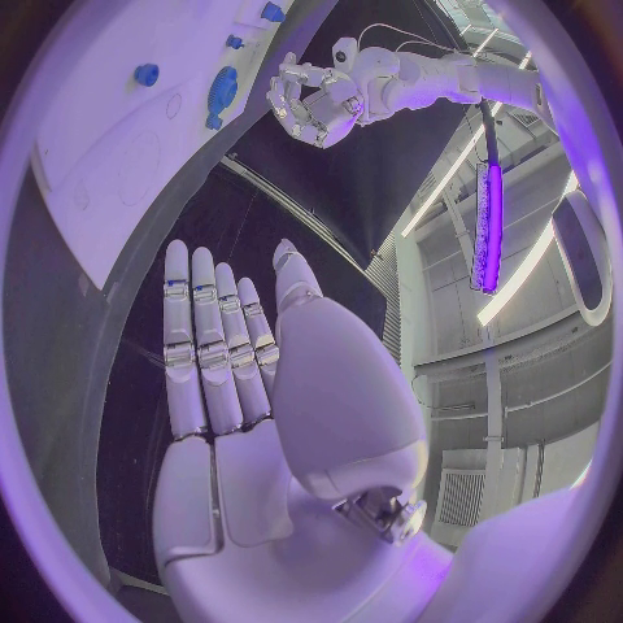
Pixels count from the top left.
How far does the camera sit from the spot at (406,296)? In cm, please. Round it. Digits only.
202
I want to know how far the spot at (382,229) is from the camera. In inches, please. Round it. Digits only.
44
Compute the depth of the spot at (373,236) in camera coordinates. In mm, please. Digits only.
1162
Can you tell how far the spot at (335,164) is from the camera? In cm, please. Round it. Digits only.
88
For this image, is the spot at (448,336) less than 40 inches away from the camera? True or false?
false
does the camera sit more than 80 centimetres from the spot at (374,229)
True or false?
true
